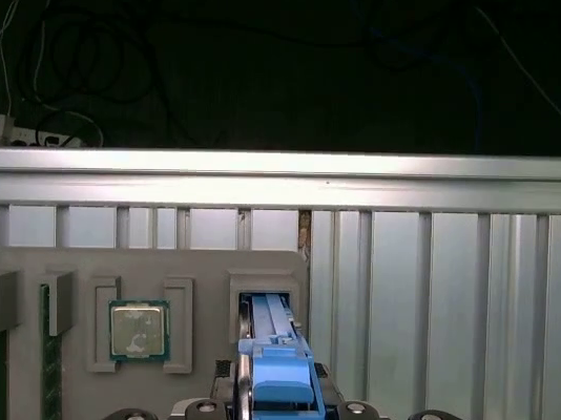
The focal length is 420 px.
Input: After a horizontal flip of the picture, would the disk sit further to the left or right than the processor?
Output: left
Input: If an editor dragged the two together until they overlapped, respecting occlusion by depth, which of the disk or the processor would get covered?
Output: the processor
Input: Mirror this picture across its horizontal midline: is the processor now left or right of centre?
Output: left
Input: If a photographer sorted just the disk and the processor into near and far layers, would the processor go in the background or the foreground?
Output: the background
